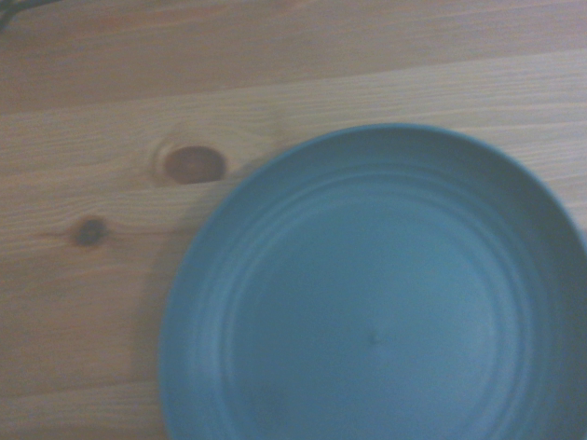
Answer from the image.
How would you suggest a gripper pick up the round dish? Grasp it by the rim
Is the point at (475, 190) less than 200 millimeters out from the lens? no
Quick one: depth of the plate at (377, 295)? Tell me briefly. 270 millimeters or so.
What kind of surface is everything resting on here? It is a light wooden surface with visible grain and dark knots.
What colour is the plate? Muted teal blue
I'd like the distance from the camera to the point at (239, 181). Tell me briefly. Estimated at 288 millimeters.
